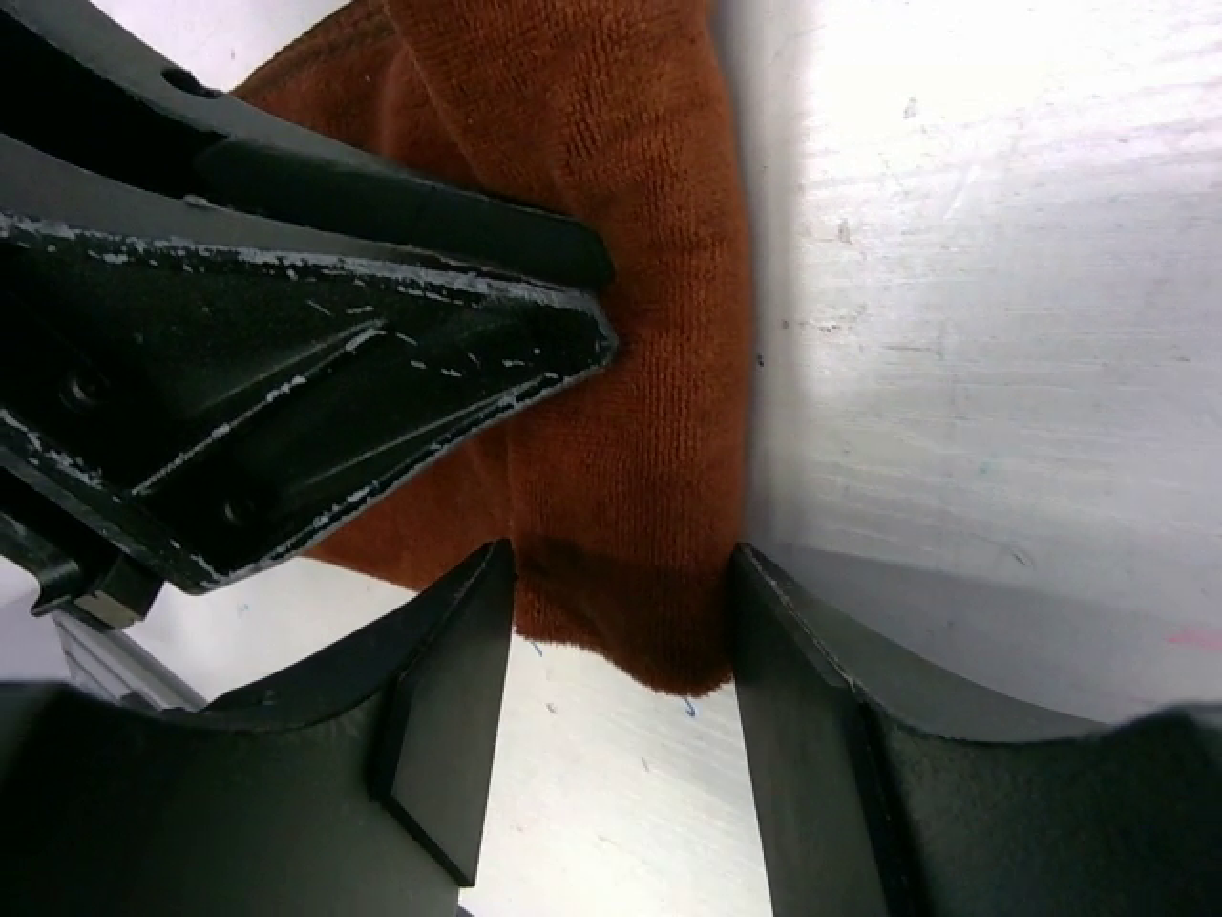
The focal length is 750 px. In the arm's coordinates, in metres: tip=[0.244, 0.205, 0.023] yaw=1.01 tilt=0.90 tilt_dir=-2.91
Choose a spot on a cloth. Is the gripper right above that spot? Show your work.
Cloth: at (583, 109)
Going straight down, the gripper lands at: (619, 560)
Gap right in the image ≈ 0.000 m
Gap up in the image ≈ 0.080 m
Image right, in the arm's axes = (cos(yaw), sin(yaw)) = (cos(1.01), sin(1.01)) = (0.532, 0.847)
Image up, in the arm's axes = (-sin(yaw), cos(yaw)) = (-0.847, 0.532)
Move = gap right · image right + gap up · image up = 0.000 · (0.532, 0.847) + 0.080 · (-0.847, 0.532) = (-0.068, 0.043) m
New position = tip + move = (0.244, 0.205) + (-0.068, 0.043) = (0.176, 0.248) m
Distance to move = √((-0.068)² + 0.043²) = 0.080 m
Lined up (within 0.02 m)? 0.080 ≥ 0.02, so no
